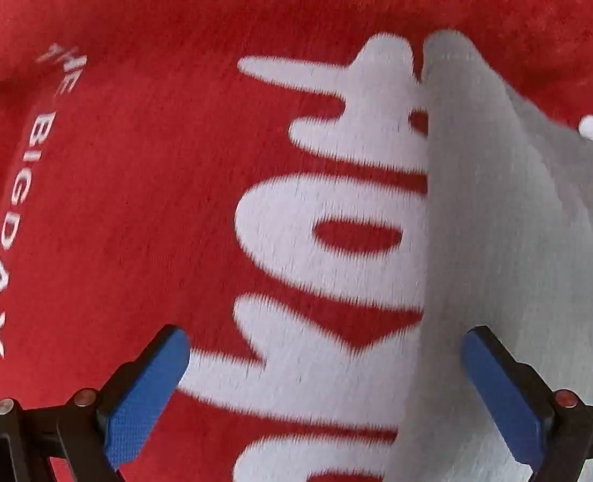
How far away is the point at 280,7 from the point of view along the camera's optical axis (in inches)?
7.50

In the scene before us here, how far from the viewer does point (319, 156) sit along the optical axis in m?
0.198

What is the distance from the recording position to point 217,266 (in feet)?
0.609

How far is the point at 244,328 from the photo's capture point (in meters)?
0.176

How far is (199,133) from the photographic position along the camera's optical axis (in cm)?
20.8

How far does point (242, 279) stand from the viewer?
7.20 inches

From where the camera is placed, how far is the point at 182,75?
221 mm

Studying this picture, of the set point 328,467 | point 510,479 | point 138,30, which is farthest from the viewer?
point 138,30

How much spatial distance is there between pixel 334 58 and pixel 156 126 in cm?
13.7

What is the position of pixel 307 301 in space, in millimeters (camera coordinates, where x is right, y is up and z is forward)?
(6, -33, 178)

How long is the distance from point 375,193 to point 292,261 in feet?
0.207

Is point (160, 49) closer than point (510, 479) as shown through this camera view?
No

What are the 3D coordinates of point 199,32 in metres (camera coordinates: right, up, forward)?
(-0.079, 0.161, 0.216)

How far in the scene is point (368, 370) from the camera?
0.167m

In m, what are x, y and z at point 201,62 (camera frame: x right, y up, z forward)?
(-0.075, 0.135, 0.221)

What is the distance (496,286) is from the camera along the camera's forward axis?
132mm

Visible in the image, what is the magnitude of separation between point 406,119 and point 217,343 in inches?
7.17

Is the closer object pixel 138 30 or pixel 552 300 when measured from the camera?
pixel 552 300

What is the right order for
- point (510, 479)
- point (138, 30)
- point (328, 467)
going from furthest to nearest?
point (138, 30)
point (328, 467)
point (510, 479)

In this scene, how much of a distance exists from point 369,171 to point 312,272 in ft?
0.232

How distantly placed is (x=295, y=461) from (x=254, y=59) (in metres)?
0.266

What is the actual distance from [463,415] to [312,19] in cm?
25.6

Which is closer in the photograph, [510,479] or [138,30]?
[510,479]
